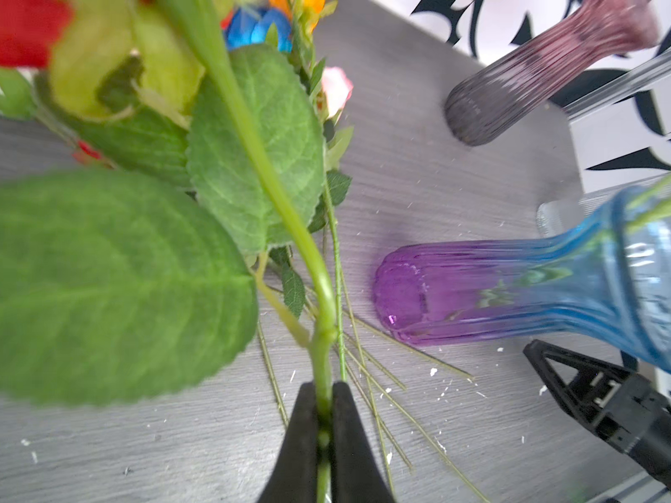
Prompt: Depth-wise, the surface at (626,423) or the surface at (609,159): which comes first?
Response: the surface at (626,423)

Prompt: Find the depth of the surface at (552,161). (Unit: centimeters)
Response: 62.7 cm

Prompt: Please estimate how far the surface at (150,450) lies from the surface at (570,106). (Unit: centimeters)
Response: 103.4 cm

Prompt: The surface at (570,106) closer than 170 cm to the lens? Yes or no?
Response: yes

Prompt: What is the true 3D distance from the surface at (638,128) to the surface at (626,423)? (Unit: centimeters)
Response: 68.7 cm

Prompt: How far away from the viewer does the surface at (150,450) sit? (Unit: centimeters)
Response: 21.4 cm

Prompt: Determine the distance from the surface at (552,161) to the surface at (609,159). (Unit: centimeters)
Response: 18.9 cm

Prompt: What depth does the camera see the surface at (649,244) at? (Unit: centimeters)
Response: 14.7 cm

